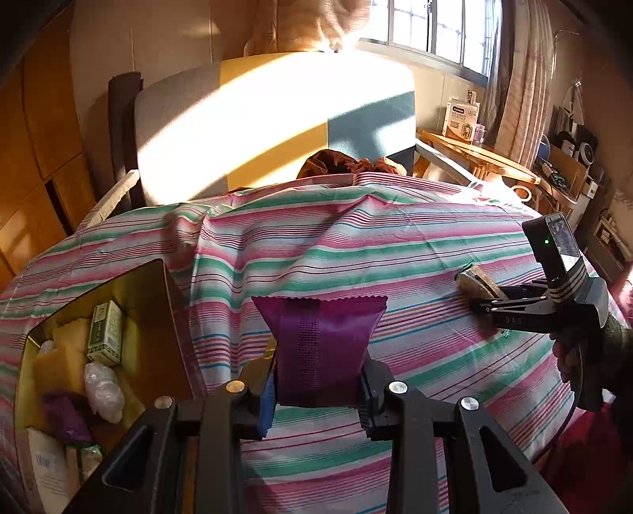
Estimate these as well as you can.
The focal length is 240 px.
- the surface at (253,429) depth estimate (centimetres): 6
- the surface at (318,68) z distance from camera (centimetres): 63
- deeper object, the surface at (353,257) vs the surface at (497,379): surface at (353,257)
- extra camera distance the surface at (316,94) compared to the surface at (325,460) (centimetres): 54
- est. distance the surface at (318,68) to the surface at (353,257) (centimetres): 79
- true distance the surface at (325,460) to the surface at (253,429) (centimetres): 13
